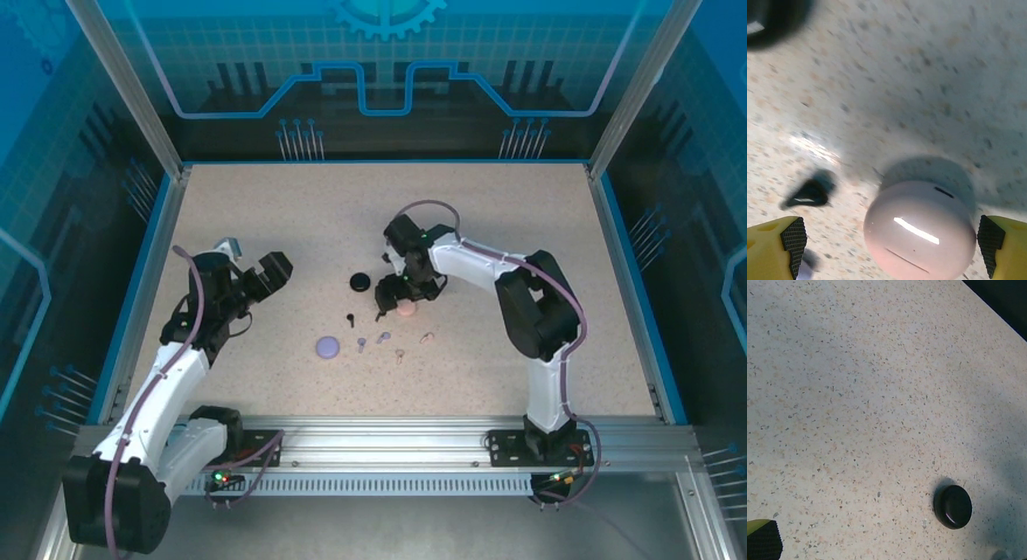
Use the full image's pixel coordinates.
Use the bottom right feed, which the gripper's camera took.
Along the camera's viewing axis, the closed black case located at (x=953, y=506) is 12 in out.
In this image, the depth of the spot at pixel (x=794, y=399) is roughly 10 in.
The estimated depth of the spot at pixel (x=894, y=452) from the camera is 12 in.
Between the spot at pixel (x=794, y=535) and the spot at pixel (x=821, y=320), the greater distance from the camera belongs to the spot at pixel (x=821, y=320).
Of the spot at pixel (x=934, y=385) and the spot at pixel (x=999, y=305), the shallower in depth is the spot at pixel (x=934, y=385).
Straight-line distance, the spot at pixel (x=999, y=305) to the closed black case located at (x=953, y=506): 17 in.
